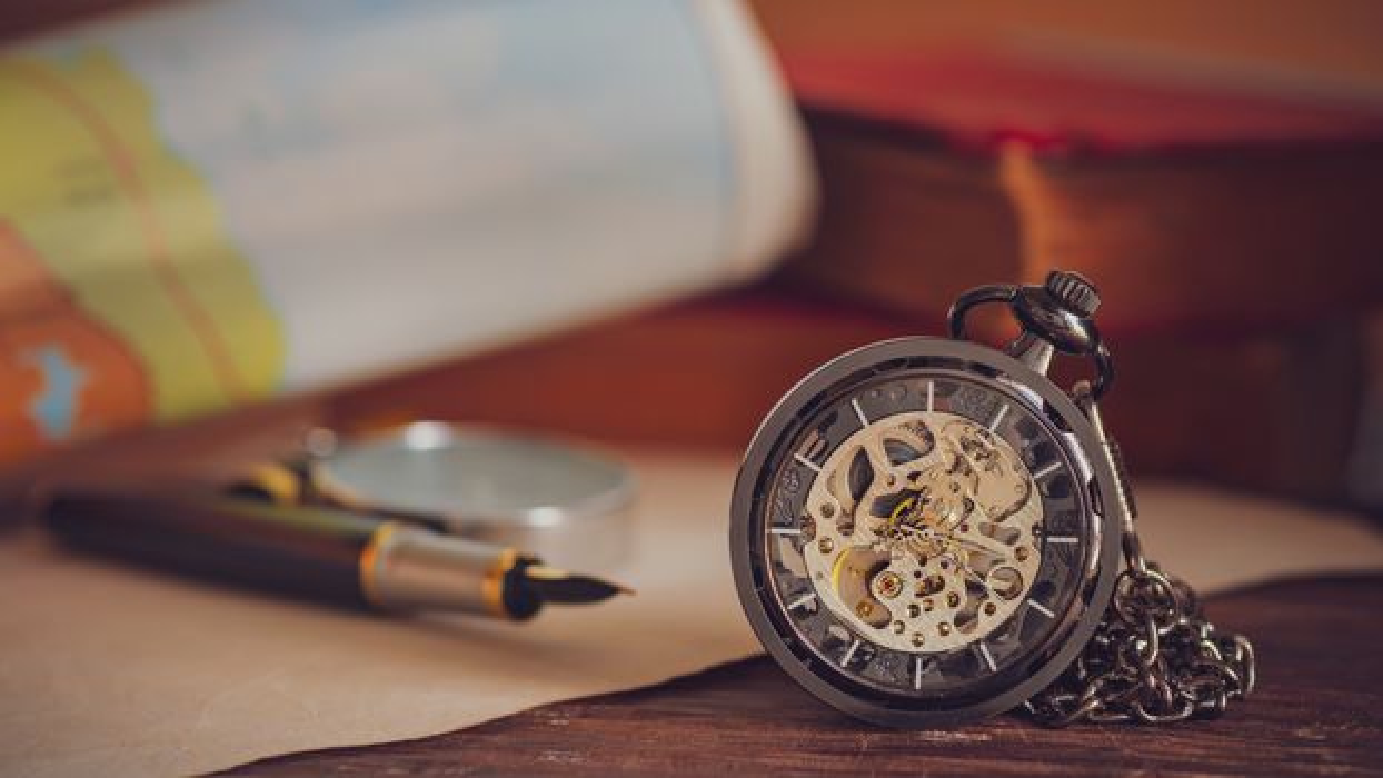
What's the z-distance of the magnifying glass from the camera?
47.8 cm
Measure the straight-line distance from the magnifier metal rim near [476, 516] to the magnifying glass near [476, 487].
3.5 cm
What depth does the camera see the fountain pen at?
43.4 cm
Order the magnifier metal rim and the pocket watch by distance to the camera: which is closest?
the pocket watch
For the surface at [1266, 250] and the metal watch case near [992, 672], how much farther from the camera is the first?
11.1 cm
